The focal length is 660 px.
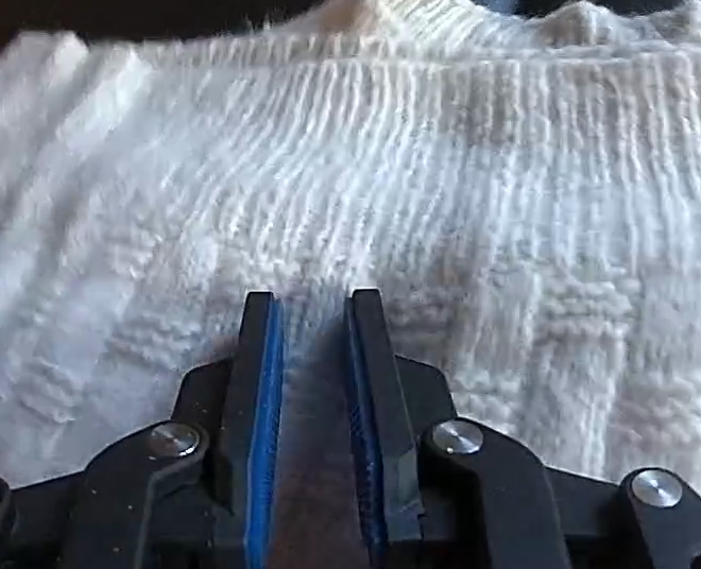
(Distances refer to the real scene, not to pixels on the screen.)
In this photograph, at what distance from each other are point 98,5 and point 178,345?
225mm

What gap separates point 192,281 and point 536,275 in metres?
0.072

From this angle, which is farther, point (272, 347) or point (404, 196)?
point (404, 196)

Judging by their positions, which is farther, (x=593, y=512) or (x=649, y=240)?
(x=649, y=240)

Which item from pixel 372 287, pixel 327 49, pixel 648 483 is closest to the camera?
pixel 648 483

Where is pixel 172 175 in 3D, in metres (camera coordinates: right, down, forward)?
(-0.045, -0.027, 0.160)

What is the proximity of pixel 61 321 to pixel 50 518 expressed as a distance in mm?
75

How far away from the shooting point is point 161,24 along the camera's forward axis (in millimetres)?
255

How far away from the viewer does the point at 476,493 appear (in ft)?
0.253

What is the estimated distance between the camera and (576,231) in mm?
127

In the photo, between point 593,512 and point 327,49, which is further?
point 327,49

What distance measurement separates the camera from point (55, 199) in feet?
0.536

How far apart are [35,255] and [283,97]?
0.258ft

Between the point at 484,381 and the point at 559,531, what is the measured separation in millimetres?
47

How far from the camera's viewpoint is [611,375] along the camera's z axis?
10.8cm

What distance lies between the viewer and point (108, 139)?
0.174 metres

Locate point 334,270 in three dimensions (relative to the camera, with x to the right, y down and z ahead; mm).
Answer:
(-3, -3, 135)

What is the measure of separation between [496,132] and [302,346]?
6.9 cm

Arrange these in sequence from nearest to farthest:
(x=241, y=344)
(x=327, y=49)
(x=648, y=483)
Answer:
(x=648, y=483)
(x=241, y=344)
(x=327, y=49)

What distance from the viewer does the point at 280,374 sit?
0.380 feet

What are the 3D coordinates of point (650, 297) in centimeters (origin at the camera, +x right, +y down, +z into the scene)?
(5.6, 0.5, 11.4)

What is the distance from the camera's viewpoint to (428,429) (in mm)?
88

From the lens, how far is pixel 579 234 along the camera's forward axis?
127mm
